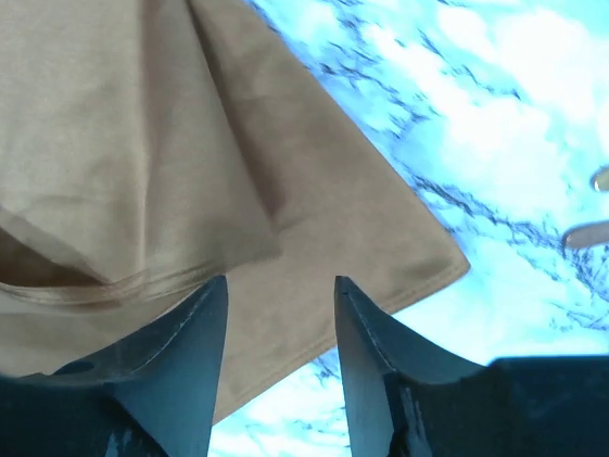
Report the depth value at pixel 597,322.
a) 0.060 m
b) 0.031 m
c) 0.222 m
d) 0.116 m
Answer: c
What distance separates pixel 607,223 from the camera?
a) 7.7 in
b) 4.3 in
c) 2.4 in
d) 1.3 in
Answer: a
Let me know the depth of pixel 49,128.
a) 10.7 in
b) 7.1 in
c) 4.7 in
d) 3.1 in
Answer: b
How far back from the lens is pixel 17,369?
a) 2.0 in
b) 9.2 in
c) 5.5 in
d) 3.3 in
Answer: b
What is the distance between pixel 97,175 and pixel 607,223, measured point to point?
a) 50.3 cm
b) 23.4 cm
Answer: b
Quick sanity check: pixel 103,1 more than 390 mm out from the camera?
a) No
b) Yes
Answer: a
